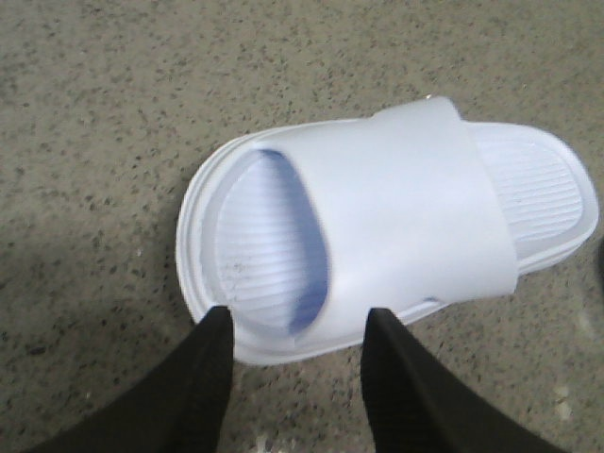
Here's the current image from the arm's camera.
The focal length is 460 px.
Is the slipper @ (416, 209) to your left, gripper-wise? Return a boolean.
False
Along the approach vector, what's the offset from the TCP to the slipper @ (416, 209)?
69 millimeters.
